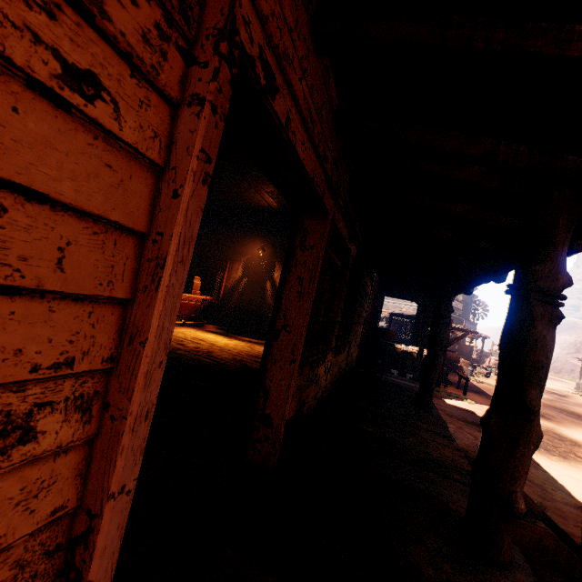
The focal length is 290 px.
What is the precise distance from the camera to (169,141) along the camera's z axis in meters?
0.94

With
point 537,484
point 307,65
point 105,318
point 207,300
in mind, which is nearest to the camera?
point 105,318

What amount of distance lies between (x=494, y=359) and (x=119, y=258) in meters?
46.4

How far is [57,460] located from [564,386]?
48.6 metres

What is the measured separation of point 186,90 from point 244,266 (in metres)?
9.93

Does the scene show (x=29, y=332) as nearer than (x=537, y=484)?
Yes

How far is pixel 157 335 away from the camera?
892 millimetres

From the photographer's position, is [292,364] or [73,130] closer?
[73,130]

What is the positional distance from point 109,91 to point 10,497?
103 centimetres

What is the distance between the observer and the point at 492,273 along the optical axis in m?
4.00

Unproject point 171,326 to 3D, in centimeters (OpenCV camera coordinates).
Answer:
(-39, 12, 94)

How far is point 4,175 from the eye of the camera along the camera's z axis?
573 mm

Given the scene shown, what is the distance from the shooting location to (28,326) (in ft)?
2.21

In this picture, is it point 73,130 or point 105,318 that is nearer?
point 73,130

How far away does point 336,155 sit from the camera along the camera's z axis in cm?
268

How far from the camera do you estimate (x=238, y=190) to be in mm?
7508

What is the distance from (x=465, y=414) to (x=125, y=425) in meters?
12.1

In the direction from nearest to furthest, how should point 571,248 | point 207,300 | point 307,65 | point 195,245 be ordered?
1. point 307,65
2. point 571,248
3. point 207,300
4. point 195,245

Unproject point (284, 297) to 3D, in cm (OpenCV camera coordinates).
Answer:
(-6, 6, 250)

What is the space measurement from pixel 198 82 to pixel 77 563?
59.5 inches

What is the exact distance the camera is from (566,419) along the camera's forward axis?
44.5 feet

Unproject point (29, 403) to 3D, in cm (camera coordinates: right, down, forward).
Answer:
(-64, 27, 71)

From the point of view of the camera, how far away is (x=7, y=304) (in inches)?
24.9
